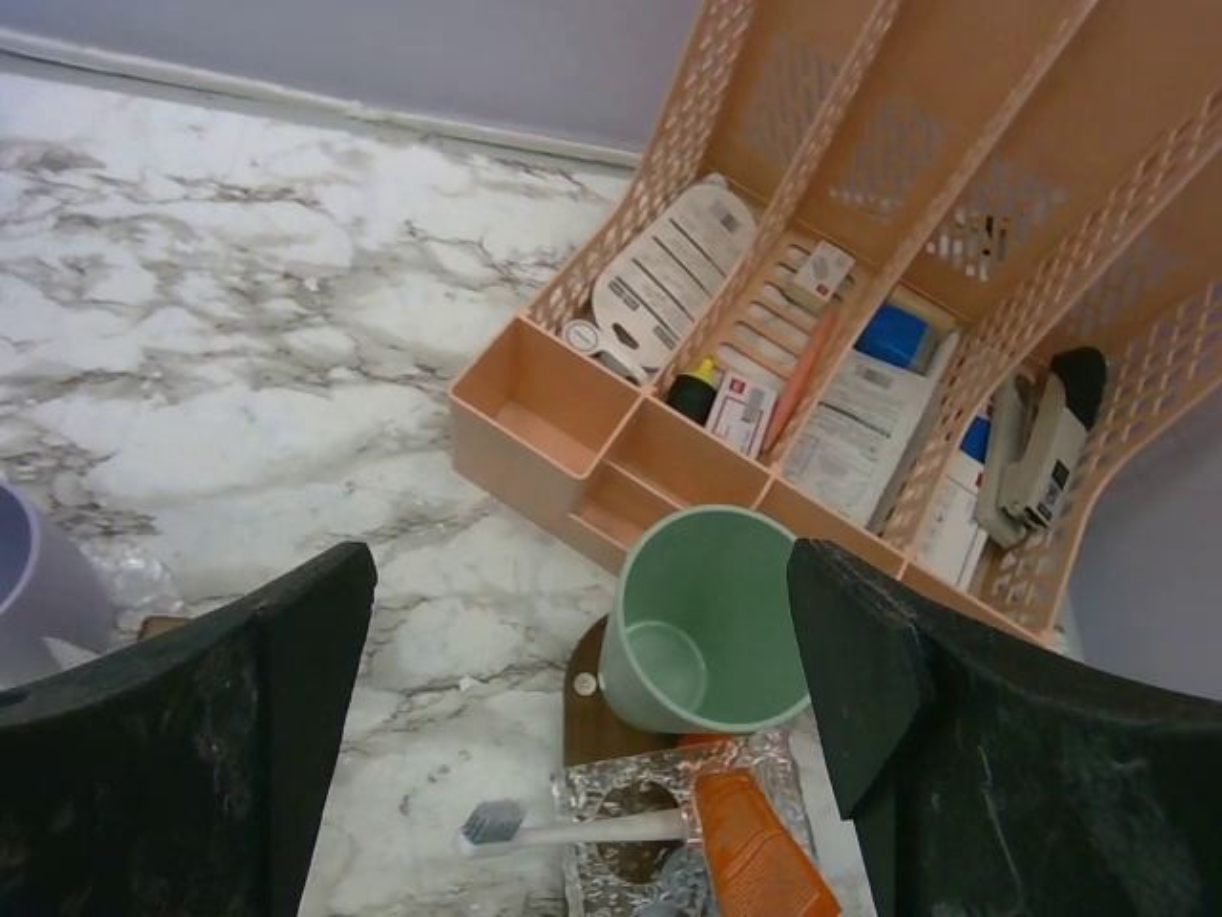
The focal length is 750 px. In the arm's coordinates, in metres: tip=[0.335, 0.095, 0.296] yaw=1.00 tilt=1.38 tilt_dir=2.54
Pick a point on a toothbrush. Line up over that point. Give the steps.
Toothbrush: pixel (493, 831)
Spot straight below the gripper: (509, 750)
Error right in the image ≈ -0.010 m
Error up in the image ≈ -0.045 m
Image right, in the arm's axes = (cos(yaw), sin(yaw)) = (cos(1.00), sin(1.00)) = (0.540, 0.841)
Image up, in the arm's axes = (-sin(yaw), cos(yaw)) = (-0.841, 0.540)
Move = error right · image right + error up · image up = -0.010 · (0.540, 0.841) + (-0.045) · (-0.841, 0.540) = (0.032, -0.033) m
New position = tip + move = (0.335, 0.095) + (0.032, -0.033) = (0.367, 0.062) m
Length of the move = √(0.032² + (-0.033)²) = 0.046 m
Lined up before moving (within 0.02 m)? 0.046 ≥ 0.02, so no
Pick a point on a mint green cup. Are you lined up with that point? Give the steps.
Mint green cup: pixel (701, 658)
Spot straight below the gripper: (509, 750)
Error right in the image ≈ 0.098 m
Error up in the image ≈ 0.044 m
Image right, in the arm's axes = (cos(yaw), sin(yaw)) = (cos(1.00), sin(1.00)) = (0.540, 0.841)
Image up, in the arm's axes = (-sin(yaw), cos(yaw)) = (-0.841, 0.540)
Move = error right · image right + error up · image up = 0.098 · (0.540, 0.841) + 0.044 · (-0.841, 0.540) = (0.016, 0.106) m
New position = tip + move = (0.335, 0.095) + (0.016, 0.106) = (0.351, 0.201) m
Length of the move = √(0.016² + 0.106²) = 0.107 m
Lined up (within 0.02 m)? 0.107 ≥ 0.02, so no
